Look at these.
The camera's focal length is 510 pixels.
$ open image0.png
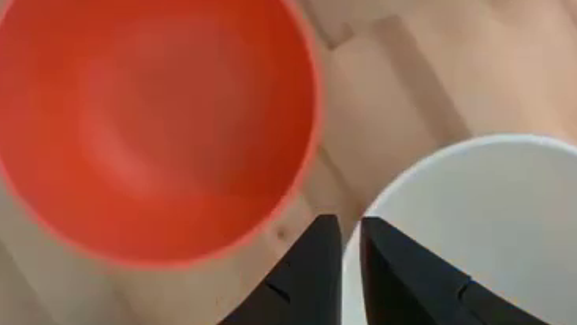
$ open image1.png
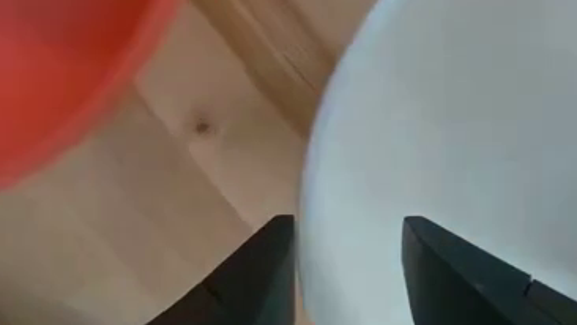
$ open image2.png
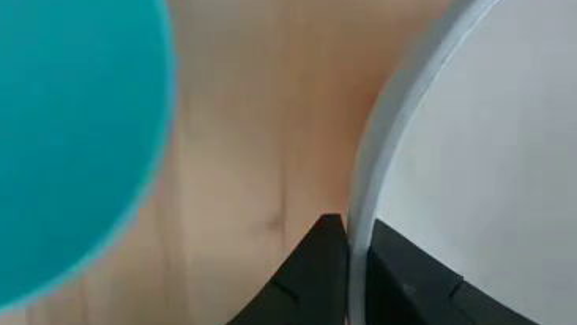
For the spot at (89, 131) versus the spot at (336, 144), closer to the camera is the spot at (89, 131).
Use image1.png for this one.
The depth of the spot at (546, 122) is 160 millimeters.
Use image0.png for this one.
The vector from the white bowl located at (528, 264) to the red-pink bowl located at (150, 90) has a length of 232 millimeters.
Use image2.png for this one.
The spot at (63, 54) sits 190 millimeters from the camera.
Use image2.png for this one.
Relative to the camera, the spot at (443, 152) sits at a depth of 110 millimeters.
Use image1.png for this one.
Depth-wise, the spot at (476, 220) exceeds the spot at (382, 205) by 29 millimeters.
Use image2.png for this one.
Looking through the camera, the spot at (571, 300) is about 127 millimeters away.
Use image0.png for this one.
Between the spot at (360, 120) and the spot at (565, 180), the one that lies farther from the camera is the spot at (360, 120).
